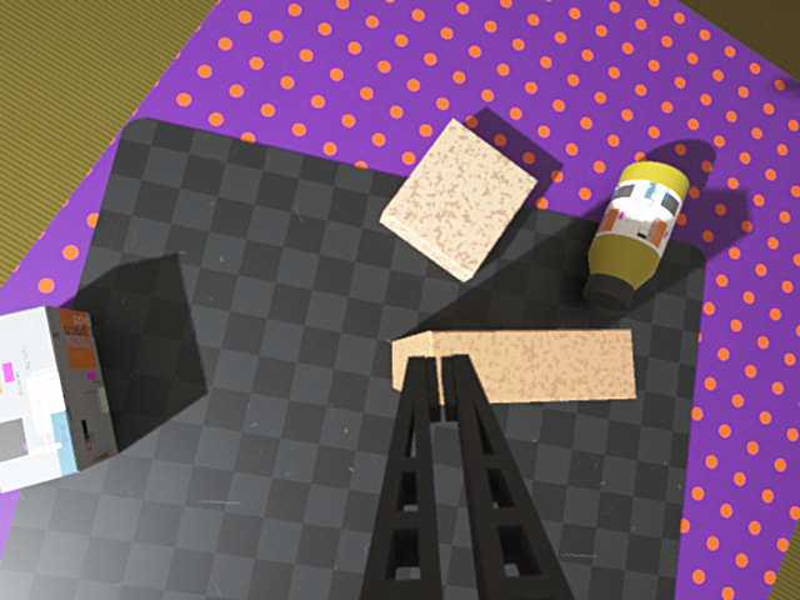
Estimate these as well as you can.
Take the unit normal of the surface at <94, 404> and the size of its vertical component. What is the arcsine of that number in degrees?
0

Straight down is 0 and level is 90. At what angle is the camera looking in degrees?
10

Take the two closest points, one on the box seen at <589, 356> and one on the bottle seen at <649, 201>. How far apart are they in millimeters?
50

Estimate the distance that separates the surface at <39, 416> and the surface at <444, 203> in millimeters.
258

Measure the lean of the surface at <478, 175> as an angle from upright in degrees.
90

